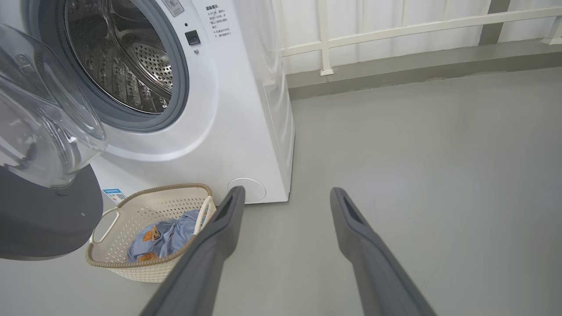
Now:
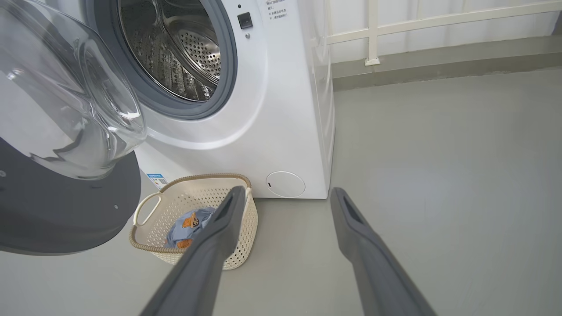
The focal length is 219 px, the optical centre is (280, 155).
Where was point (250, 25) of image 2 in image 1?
[198, 42]
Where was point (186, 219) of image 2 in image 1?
[146, 232]
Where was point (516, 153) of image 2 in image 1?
[450, 149]
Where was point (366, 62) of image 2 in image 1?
[321, 72]
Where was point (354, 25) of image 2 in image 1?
[308, 38]
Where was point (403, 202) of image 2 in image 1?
[355, 199]
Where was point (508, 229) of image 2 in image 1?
[443, 215]
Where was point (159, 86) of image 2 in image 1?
[112, 100]
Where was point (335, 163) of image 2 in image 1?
[295, 167]
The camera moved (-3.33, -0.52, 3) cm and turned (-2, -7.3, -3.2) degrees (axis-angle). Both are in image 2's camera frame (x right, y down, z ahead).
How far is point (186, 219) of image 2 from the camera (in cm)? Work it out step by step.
In image 1: (146, 232)
Lens distortion: small
Without the rotation = (146, 232) rotated by (2, 7.3, 3.2) degrees = (179, 213)
Disparity in x = 179 - 186 = -7 px, too small to triangulate
Depth by eye ≈ 55.6 cm
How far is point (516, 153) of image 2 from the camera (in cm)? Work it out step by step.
In image 1: (450, 149)
Lens distortion: too large to triangulate
Depth by eye ≈ 54.3 cm
